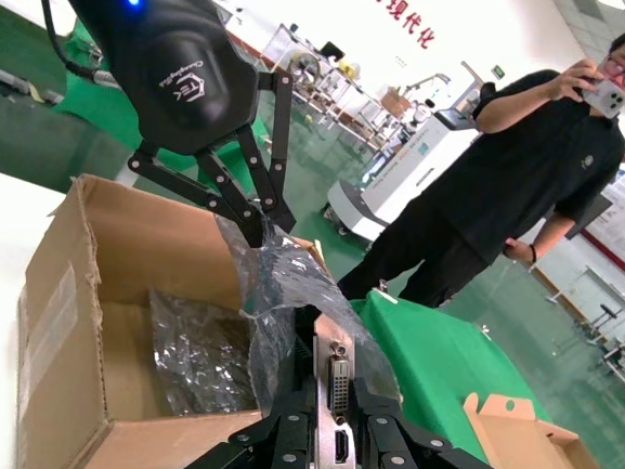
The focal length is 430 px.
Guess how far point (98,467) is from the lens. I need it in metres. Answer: 0.26 m
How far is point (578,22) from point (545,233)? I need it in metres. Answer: 6.85 m
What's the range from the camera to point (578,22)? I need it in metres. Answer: 6.62 m
